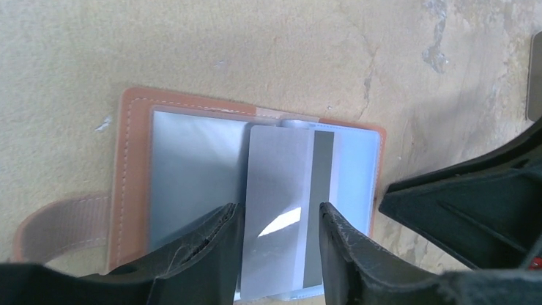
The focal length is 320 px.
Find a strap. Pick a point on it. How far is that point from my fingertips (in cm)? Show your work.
Where the fingertips would meet: pixel (280, 210), depth ≈ 14.8 cm
Strap: pixel (64, 229), depth ≈ 11.7 cm
Ahead = object depth − fingertip depth = 11.7 − 14.8 = -3.1 cm
Right of the fingertips ≈ -8.0 cm
Down from the fingertips ≈ 0.2 cm
Distance = √(ahead² + right² + down²) = √((-3.1)² + (-8.0)² + 0.2²) = 8.6 cm
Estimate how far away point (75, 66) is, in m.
0.113
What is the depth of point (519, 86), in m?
0.353
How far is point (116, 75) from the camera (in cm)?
12.1
